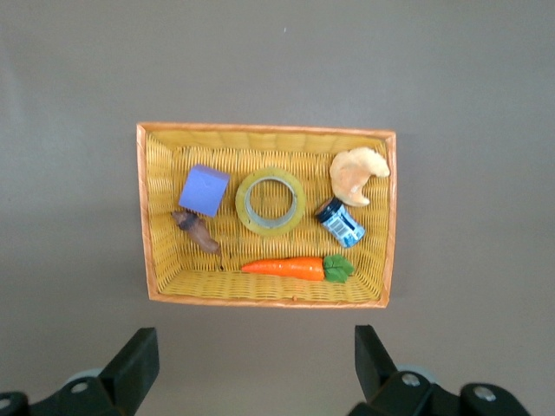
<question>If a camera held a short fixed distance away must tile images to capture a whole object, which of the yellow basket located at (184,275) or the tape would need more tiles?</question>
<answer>the yellow basket</answer>
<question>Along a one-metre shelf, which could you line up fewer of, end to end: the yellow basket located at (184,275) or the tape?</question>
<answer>the yellow basket</answer>
